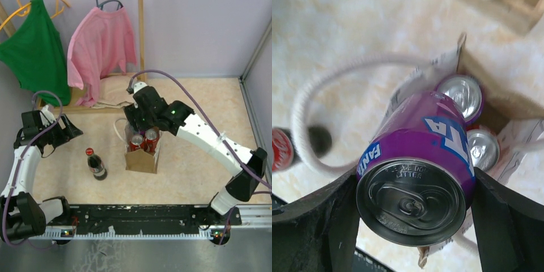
Going by depth from the camera, is the point at (x=404, y=92) the nearer one relative to the purple can at (x=419, y=153)? Yes or no? No
Which one is less deep in the scene, the point at (x=423, y=201) or the point at (x=291, y=68)? The point at (x=423, y=201)
Is the point at (x=441, y=251) at a shallower depth than the point at (x=431, y=128)? Yes or no? No
Which object, the point at (x=527, y=75) or the point at (x=420, y=168), has more distance to the camera? The point at (x=527, y=75)
How far does the point at (x=404, y=92) sit from the point at (x=420, y=168)? No need to be exact. 16 centimeters
